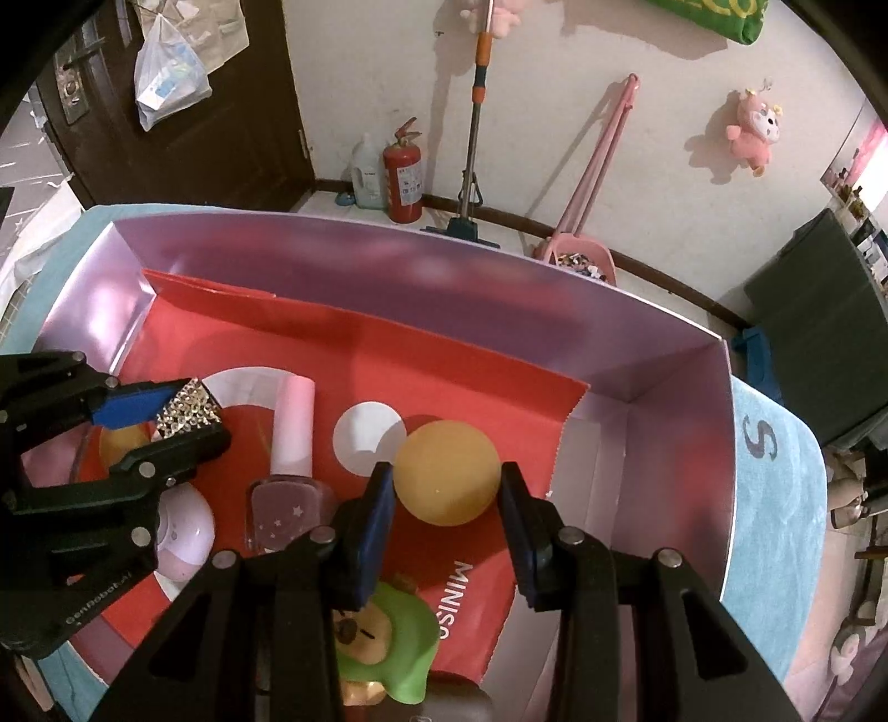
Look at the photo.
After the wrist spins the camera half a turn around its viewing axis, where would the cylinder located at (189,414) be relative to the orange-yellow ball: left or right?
right

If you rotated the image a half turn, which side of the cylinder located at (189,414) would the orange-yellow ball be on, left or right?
left

